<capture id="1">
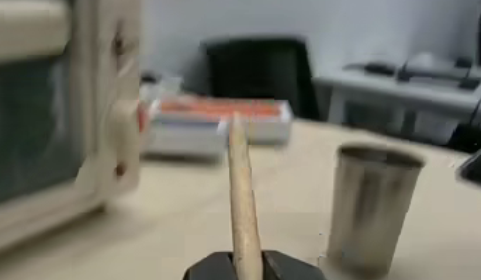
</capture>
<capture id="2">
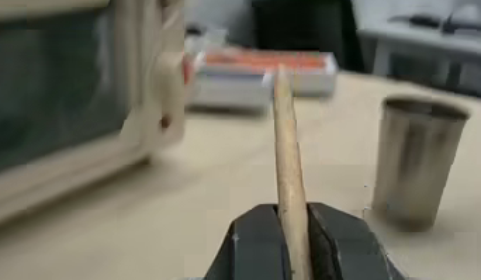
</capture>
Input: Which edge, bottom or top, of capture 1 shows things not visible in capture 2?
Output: Top.
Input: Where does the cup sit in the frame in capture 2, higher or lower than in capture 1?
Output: Higher.
